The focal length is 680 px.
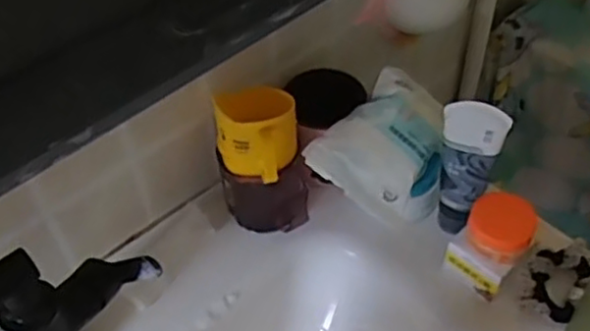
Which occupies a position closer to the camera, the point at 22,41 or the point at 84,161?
the point at 22,41

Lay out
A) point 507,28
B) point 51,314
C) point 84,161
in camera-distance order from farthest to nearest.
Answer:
1. point 507,28
2. point 84,161
3. point 51,314

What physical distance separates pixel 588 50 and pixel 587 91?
60 mm

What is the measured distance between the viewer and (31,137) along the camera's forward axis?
496 millimetres

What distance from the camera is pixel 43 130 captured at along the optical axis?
0.50m

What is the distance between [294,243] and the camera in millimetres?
712

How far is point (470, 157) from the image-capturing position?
0.63 m

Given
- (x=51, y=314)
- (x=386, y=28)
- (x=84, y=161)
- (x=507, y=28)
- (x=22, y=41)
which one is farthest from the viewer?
(x=507, y=28)

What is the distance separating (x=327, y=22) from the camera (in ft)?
2.45

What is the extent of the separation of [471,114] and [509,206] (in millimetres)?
96

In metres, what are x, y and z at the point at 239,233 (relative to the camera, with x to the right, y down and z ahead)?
(-0.059, 0.071, 0.714)

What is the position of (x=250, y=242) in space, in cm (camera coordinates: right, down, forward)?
(-4.6, 8.0, 71.3)

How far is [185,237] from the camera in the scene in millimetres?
698

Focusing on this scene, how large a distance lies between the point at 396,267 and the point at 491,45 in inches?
17.10

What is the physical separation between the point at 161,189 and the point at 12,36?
25.9cm

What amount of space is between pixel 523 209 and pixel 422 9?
270 millimetres

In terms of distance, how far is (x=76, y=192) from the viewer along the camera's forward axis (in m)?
0.62

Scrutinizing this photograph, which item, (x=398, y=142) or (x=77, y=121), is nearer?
(x=77, y=121)

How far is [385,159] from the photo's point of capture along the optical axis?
2.125 ft

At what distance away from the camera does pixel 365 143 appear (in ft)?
2.12

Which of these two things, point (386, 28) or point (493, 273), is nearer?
point (493, 273)

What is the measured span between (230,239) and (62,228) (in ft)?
0.56

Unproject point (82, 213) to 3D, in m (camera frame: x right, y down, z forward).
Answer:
(-0.200, 0.045, 0.643)
